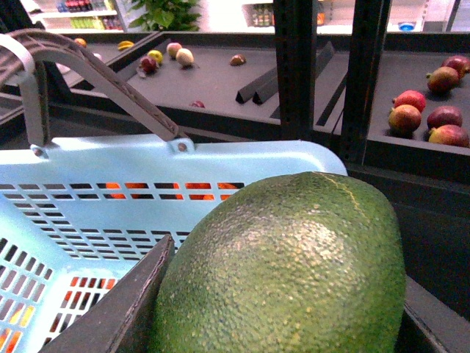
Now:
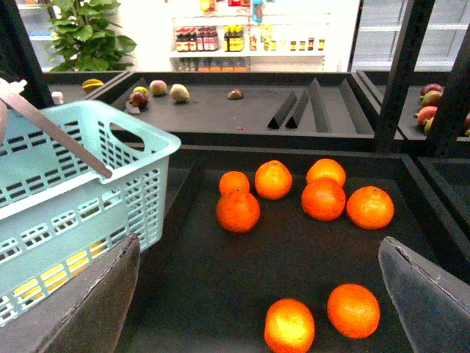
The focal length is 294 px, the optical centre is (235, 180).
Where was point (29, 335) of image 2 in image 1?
on the gripper
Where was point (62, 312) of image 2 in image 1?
on the gripper
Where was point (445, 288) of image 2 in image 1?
on the gripper
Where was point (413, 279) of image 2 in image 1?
on the gripper
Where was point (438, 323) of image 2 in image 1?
on the gripper
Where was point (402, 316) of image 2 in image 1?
on the gripper
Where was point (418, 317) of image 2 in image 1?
on the gripper
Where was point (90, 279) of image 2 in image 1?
on the gripper
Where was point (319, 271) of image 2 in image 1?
out of view
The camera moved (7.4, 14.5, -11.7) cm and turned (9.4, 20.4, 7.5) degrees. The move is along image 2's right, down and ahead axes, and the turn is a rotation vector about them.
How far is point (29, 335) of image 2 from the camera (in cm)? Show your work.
In image 1: it moves with the camera, so can't triangulate
Depth ≈ 5.8 cm
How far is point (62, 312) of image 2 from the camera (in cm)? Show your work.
In image 1: it moves with the camera, so can't triangulate
Depth ≈ 6.4 cm
